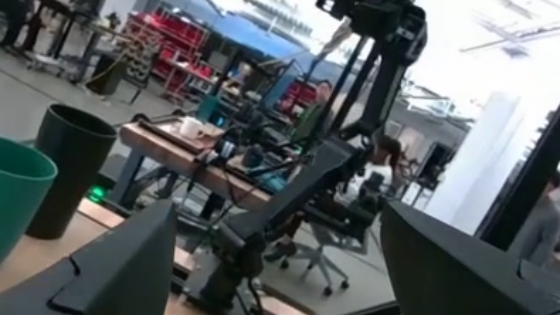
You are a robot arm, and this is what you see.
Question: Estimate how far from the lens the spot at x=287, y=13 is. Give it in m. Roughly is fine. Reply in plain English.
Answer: Along the camera's viewing axis, the spot at x=287, y=13 is 5.4 m out.

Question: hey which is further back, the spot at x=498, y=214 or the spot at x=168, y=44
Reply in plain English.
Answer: Of the spot at x=498, y=214 and the spot at x=168, y=44, the one with the larger depth is the spot at x=168, y=44.

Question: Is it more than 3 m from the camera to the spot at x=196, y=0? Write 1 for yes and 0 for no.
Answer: 1

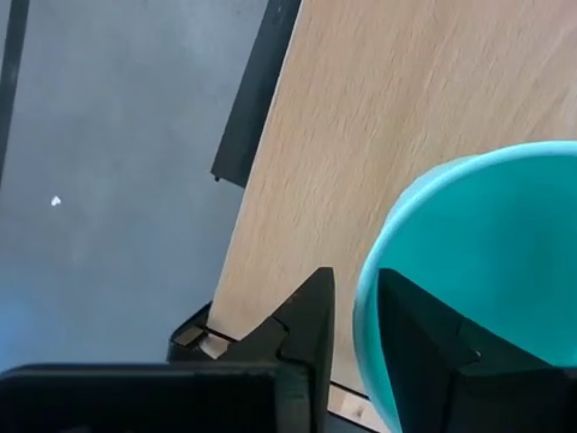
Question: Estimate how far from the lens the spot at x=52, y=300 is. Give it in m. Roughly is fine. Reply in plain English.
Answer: Along the camera's viewing axis, the spot at x=52, y=300 is 1.6 m out.

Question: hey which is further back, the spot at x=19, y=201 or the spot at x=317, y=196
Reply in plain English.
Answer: Of the spot at x=19, y=201 and the spot at x=317, y=196, the one with the larger depth is the spot at x=19, y=201.

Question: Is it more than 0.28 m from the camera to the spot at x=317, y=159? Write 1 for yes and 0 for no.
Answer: 0

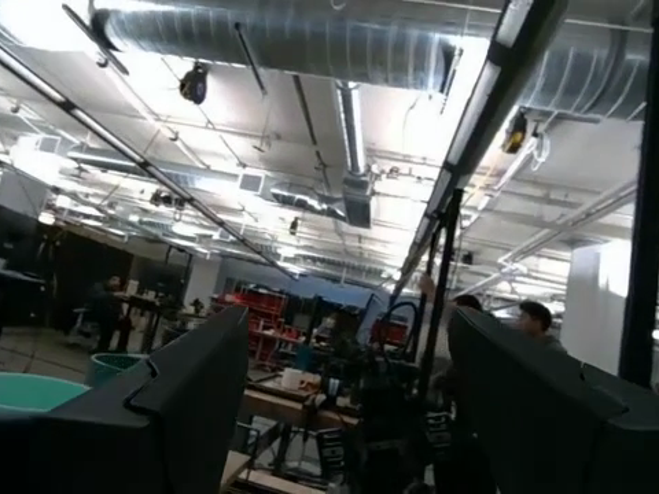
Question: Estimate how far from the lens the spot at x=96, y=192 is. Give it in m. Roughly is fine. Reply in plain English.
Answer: Along the camera's viewing axis, the spot at x=96, y=192 is 5.5 m out.

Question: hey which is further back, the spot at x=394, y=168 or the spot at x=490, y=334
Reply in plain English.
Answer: Of the spot at x=394, y=168 and the spot at x=490, y=334, the one with the larger depth is the spot at x=394, y=168.

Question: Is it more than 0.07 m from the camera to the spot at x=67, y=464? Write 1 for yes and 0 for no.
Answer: 0

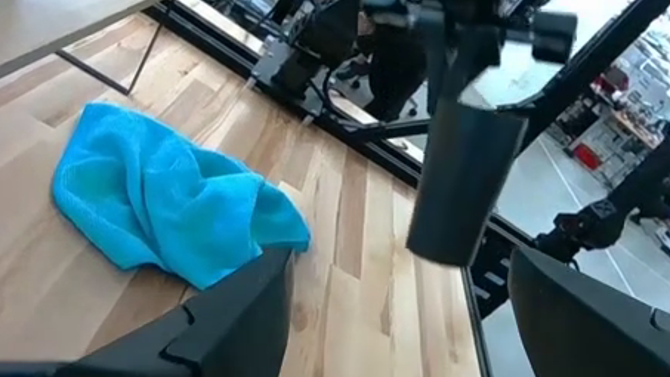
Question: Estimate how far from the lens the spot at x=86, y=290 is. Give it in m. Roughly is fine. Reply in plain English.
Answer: Along the camera's viewing axis, the spot at x=86, y=290 is 0.4 m out.

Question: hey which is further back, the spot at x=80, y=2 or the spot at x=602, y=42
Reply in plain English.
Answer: Of the spot at x=80, y=2 and the spot at x=602, y=42, the one with the larger depth is the spot at x=602, y=42.

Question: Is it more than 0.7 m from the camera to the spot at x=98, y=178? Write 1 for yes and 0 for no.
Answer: 0

